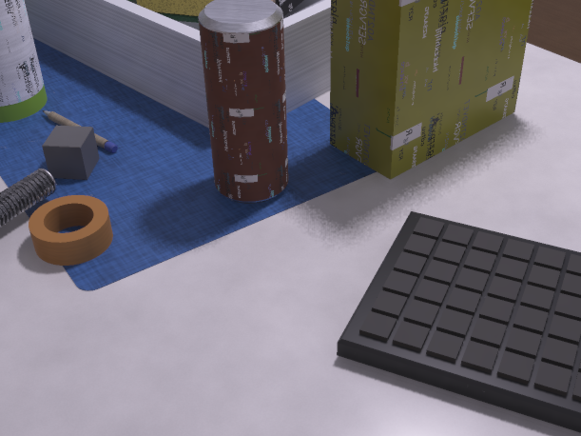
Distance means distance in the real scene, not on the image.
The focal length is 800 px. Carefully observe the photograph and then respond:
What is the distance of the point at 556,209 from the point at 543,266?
0.273 ft

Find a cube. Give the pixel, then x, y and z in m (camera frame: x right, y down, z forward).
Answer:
(70,152), at (-0.158, -0.047, 0.575)

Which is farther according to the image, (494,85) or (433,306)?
(494,85)

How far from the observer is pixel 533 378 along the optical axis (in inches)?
16.16

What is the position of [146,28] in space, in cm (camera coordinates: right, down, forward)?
(-11.5, -15.2, 64.1)

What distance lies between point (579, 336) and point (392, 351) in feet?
0.334

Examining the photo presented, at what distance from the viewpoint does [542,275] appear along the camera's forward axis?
46.9 centimetres

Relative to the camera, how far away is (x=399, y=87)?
1.757 feet

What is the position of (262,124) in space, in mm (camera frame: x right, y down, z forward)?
(-18, -61, 520)

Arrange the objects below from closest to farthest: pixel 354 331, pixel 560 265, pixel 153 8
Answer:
pixel 354 331 < pixel 560 265 < pixel 153 8

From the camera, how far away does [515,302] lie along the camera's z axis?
0.456 m

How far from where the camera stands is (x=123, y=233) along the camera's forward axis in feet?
1.762

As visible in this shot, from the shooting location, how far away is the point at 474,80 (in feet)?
1.940

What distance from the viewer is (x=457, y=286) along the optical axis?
1.526ft

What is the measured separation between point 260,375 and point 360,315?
2.60 inches

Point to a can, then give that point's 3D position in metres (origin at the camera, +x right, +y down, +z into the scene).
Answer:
(245, 96), at (-0.028, -0.077, 0.505)

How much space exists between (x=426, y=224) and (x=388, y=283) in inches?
2.48

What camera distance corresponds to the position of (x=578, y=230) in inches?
20.80

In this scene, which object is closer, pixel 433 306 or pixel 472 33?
pixel 433 306
